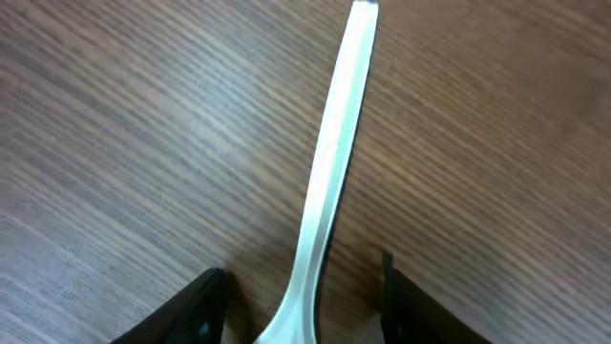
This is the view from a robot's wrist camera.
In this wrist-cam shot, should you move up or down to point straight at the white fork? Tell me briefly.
Move down in the image.
